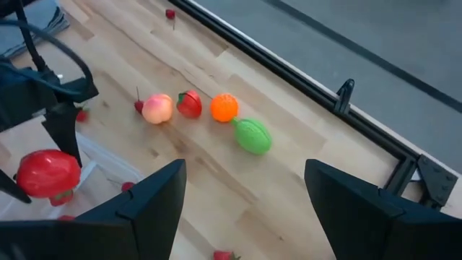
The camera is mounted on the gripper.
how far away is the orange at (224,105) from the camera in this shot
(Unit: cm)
41.4 centimeters
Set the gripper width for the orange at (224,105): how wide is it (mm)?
47 millimeters
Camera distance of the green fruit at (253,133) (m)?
0.386 meters
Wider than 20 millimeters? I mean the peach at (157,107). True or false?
true
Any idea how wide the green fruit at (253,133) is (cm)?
5.9 centimeters
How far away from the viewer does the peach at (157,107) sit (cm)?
40.4 centimeters
